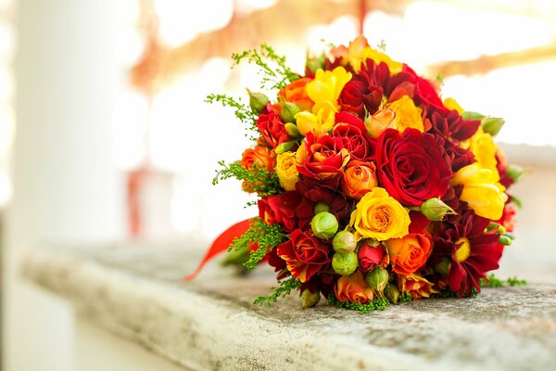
Work out how far the bouquet located at [367, 184] is from the red ribbon located at [221, 245].
(A) 226 millimetres
(B) 61 millimetres
(C) 117 millimetres
A
What's the minimum gripper opening that fits around the bouquet located at [367, 184]?
(A) 275 millimetres
(B) 129 millimetres
A
Judging by the image, how wide do you think the red flower located at [468, 250] is?
(A) 34 millimetres
(B) 148 millimetres
(C) 70 millimetres
(D) 310 millimetres
C
How about the green sprig located at [268, 67], does it exceed 50 millimetres across?
(A) Yes
(B) No
B
Could you estimate how far the bouquet located at [367, 184] is from the camera?
(A) 217 millimetres
(B) 814 millimetres
(C) 524 millimetres
(D) 337 millimetres
B
How broad is the red rose located at [411, 166]?
(A) 145 millimetres
(B) 15 millimetres
(C) 68 millimetres
(D) 32 millimetres
C
Give me the width of the yellow rose located at [379, 216], please.
(A) 31 millimetres
(B) 67 millimetres
(C) 46 millimetres
C
